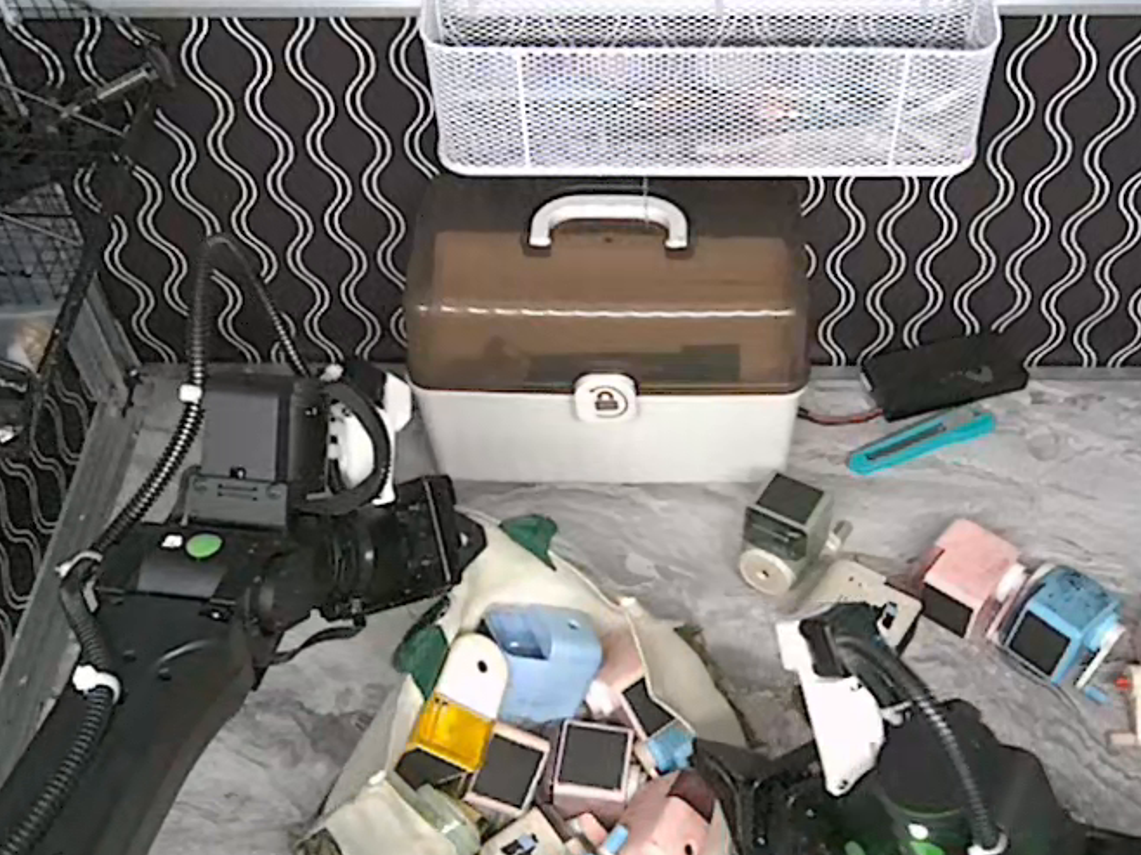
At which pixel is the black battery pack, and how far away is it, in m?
(926, 378), 1.201 m
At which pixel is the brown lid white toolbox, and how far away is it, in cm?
(554, 333), 109.4 cm
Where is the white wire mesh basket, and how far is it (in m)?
(763, 56), 0.612 m
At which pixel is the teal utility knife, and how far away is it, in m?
(906, 443), 1.161 m
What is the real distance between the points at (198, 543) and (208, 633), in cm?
5.7
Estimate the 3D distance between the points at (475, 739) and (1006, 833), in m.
0.396
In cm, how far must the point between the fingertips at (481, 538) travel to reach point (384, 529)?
11.7
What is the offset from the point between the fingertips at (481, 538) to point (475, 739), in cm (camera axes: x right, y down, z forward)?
-0.2, 12.9, -0.6
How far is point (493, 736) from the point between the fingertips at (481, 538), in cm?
13.3
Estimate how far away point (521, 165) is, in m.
0.932
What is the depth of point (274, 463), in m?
0.636
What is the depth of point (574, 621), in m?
0.909
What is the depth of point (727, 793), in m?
0.666
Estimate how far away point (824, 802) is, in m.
0.653
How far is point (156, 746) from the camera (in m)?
0.516
